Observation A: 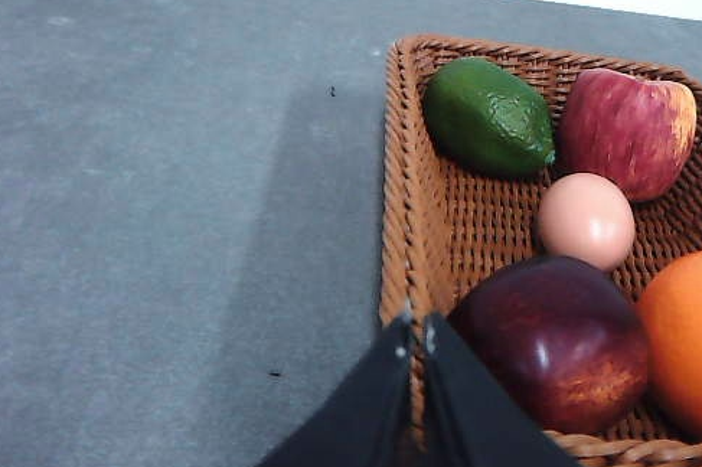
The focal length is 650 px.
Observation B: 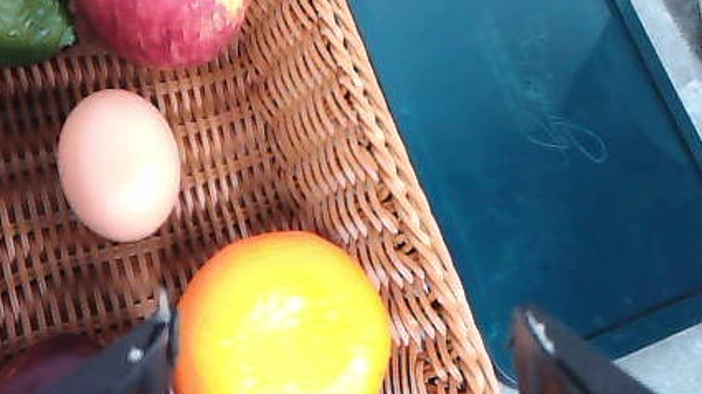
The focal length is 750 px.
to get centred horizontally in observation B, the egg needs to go right.
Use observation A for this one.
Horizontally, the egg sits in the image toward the right.
